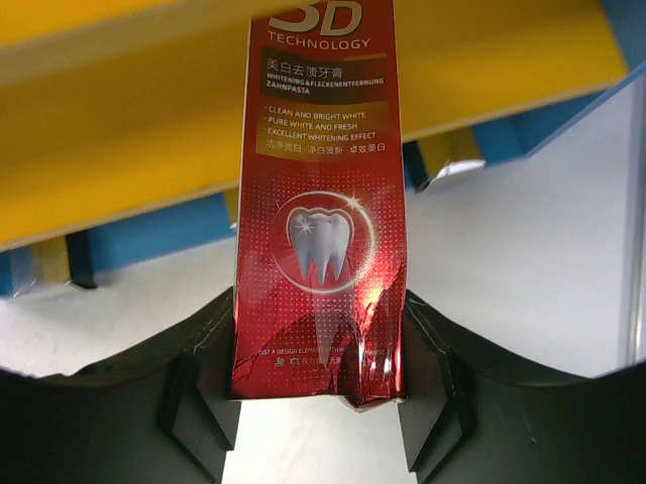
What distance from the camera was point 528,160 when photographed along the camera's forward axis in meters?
0.363

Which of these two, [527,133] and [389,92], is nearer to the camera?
[389,92]

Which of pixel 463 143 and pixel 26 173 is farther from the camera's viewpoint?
pixel 463 143

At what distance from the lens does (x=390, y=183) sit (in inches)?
5.27

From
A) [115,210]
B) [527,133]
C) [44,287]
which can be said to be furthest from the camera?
[527,133]

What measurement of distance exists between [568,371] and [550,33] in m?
0.267

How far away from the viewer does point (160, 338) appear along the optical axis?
9.5 cm

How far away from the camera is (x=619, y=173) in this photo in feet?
1.179

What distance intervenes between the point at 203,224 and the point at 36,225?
14.7cm

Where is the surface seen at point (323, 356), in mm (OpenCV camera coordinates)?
(1, 34, 118)

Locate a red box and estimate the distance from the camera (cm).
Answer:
(317,202), 12.9 cm

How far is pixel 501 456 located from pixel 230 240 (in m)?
0.325

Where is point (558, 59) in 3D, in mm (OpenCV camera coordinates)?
(138, -105, 228)

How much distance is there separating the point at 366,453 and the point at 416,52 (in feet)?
1.007

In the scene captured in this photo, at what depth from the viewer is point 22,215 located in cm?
22.4

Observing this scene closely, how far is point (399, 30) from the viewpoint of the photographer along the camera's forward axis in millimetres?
233

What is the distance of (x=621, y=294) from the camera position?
0.344 m

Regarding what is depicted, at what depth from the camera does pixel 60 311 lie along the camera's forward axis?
36.0 centimetres
